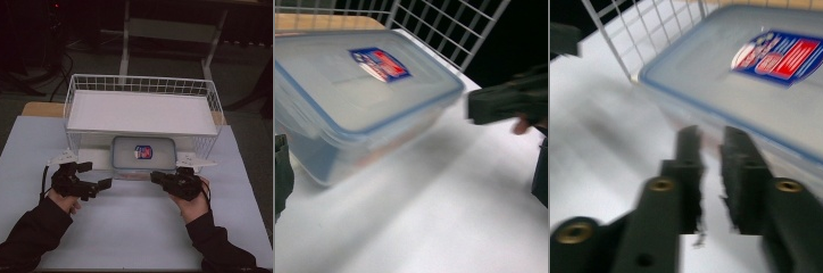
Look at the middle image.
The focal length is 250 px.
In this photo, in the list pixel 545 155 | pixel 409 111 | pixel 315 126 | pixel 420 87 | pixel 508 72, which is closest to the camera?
pixel 545 155

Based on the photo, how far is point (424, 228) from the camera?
0.750 feet

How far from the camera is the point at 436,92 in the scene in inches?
9.30

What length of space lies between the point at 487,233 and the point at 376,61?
204 mm

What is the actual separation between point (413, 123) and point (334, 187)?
0.09m

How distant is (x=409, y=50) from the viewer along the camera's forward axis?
0.28 m

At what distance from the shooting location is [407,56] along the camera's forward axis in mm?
268

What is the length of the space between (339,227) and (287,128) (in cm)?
8.8

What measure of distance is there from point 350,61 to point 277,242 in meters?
0.15

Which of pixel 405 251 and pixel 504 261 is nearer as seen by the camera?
pixel 405 251

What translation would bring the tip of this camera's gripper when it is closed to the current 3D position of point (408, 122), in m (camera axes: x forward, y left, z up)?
(0.080, 0.002, 0.019)

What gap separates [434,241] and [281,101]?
0.17 meters

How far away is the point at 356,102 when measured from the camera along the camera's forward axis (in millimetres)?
177

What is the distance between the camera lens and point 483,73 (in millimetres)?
696

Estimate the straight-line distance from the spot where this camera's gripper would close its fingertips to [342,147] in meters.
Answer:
0.06

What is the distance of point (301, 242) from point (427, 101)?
150mm

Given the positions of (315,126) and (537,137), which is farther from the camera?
(537,137)

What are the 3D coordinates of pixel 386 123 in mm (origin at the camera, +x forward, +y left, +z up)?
(175, 18, 9)

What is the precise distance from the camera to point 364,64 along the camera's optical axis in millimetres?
218

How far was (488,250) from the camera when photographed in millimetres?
243

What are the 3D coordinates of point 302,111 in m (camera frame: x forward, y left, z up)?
(0.162, 0.074, 0.017)

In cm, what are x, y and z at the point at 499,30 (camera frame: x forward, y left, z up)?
(63.8, -21.9, 26.7)

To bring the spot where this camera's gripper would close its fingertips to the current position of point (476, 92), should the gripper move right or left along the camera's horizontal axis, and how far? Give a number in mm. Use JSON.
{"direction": "right", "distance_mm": 58}

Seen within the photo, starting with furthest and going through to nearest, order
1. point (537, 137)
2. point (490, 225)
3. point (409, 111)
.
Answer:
point (537, 137) > point (490, 225) > point (409, 111)

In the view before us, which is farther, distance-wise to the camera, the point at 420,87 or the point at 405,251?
the point at 420,87

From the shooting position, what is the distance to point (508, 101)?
210 millimetres

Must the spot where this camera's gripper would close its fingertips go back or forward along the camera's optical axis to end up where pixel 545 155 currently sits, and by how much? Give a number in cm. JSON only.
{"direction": "back", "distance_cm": 2.6}
